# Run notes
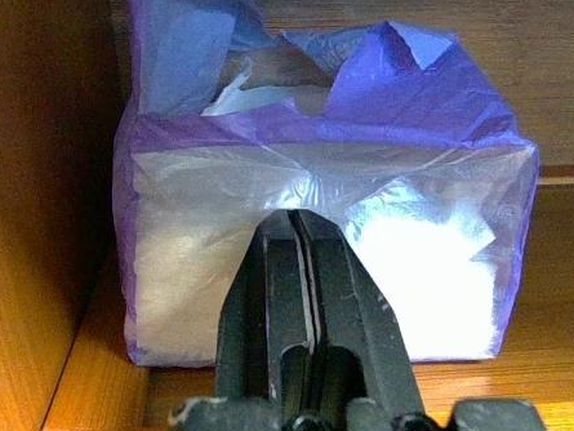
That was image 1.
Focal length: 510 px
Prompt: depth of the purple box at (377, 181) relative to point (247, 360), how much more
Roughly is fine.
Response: 46 mm

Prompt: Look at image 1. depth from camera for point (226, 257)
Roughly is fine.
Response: 120 mm

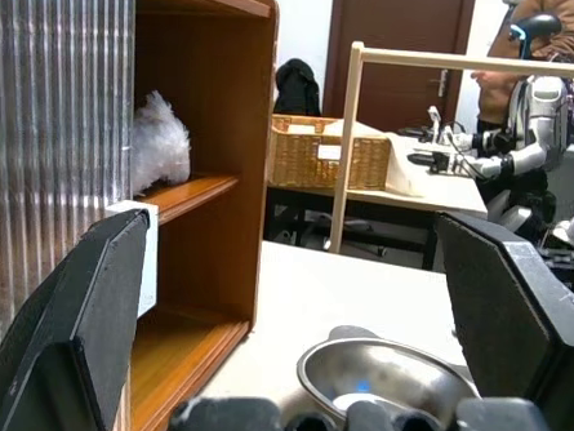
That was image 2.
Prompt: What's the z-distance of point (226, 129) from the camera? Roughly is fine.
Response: 486 mm

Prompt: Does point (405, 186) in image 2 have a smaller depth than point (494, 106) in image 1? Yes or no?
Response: no

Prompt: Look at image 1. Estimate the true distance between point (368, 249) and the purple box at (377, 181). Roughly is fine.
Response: 16 mm

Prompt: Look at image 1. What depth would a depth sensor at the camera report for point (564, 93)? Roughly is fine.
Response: 284 mm

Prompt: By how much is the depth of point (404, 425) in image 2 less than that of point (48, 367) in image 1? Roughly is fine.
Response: 69 mm

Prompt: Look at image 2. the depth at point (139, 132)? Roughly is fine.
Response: 391 mm

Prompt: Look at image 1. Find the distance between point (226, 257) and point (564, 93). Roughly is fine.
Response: 247 mm

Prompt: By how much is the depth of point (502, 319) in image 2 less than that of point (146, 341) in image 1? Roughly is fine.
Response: 49 mm

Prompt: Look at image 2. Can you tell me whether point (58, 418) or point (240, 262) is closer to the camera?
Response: point (58, 418)

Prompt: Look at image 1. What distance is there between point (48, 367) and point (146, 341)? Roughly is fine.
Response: 27 mm

